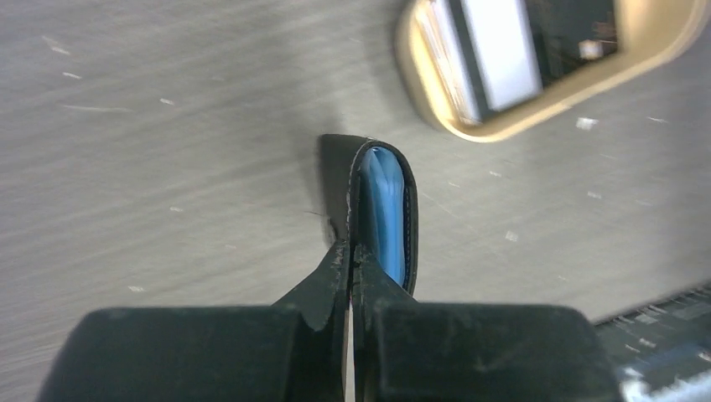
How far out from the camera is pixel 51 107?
0.735 feet

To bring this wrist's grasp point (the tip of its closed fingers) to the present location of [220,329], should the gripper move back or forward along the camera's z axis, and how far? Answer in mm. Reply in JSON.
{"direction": "back", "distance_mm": 117}

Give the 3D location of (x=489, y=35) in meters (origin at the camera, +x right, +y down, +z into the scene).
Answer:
(0.087, -0.109, 0.234)

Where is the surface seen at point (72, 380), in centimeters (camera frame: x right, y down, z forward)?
(-2.4, 1.5, 3.0)

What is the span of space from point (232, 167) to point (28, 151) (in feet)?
0.414

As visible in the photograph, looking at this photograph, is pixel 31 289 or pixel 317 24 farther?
pixel 31 289

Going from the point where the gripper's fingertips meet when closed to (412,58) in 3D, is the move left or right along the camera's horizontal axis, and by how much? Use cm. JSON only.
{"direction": "right", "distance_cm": 3.9}

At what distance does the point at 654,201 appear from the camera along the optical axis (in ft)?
1.019

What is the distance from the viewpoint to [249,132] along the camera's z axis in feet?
0.806

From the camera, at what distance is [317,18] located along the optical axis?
23.2 centimetres

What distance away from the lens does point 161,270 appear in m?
0.264

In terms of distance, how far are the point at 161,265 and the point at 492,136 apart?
24.7cm

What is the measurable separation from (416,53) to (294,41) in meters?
0.079

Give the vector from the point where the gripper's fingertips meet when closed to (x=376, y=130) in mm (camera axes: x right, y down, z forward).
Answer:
(18, -70, 109)

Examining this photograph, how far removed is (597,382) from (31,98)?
0.302m

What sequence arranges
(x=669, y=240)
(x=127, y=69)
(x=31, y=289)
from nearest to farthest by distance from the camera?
(x=127, y=69)
(x=31, y=289)
(x=669, y=240)

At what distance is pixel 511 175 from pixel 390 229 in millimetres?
174

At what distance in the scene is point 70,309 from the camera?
26.2cm

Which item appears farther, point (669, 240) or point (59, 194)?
point (669, 240)

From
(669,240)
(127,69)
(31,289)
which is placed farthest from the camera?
(669,240)

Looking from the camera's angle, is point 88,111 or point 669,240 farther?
point 669,240

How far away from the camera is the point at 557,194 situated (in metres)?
0.295

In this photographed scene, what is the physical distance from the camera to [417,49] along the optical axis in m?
0.233

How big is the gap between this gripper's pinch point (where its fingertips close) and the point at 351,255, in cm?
2.7

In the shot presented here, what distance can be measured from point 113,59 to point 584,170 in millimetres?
349

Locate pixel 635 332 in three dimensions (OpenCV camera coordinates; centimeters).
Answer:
(27.4, 12.7, 35.0)

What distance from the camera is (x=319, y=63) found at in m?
0.240
